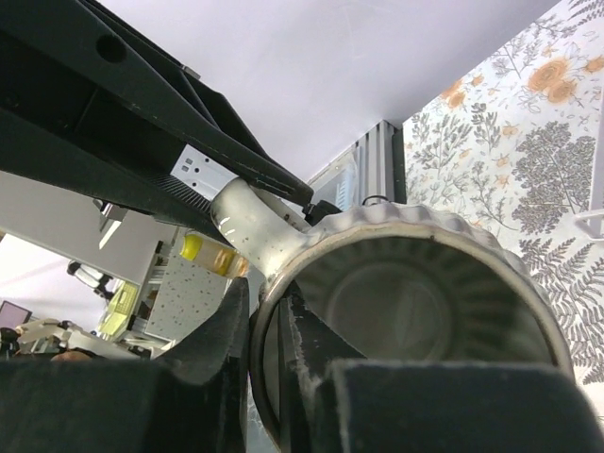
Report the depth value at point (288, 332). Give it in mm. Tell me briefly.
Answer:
The estimated depth of point (288, 332) from the camera is 89 mm.
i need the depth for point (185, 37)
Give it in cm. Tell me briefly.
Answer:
In this image, the depth of point (185, 37) is roughly 71.0 cm.
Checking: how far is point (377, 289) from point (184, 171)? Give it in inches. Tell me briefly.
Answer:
The 3D distance between point (377, 289) and point (184, 171) comes to 3.2 in.
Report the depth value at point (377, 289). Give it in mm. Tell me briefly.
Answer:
The distance between the lens and point (377, 289) is 155 mm.
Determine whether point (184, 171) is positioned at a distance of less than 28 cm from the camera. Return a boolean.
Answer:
true
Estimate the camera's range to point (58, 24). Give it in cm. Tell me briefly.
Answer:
The camera sees point (58, 24) at a depth of 11.7 cm.
